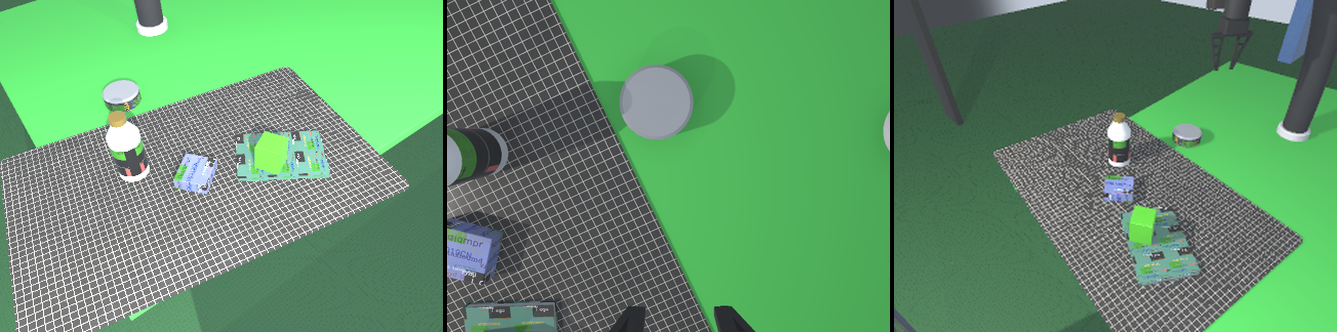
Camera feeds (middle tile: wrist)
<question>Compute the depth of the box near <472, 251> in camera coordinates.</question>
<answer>Roughly 350 mm from the viewpoint.</answer>
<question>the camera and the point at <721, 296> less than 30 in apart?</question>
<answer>yep</answer>
